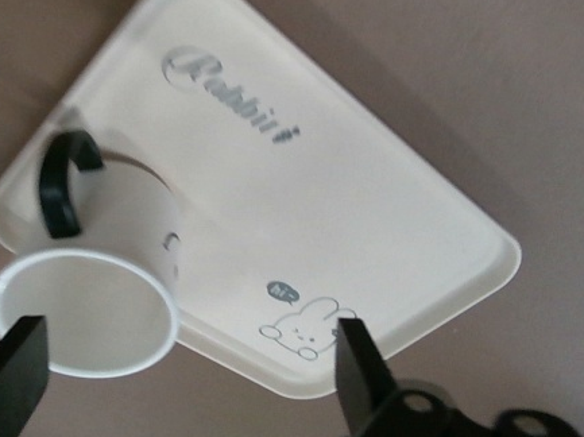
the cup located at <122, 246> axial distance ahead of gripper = 3.3 inches
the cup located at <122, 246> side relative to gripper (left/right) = Left
